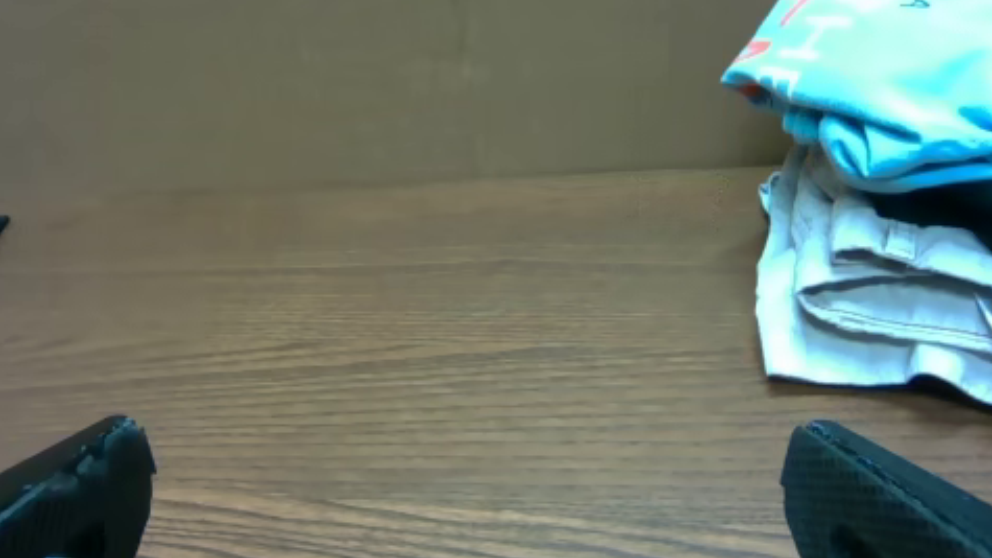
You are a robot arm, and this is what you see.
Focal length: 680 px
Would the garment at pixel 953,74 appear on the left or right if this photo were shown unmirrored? right
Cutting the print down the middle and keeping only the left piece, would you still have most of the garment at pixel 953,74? no
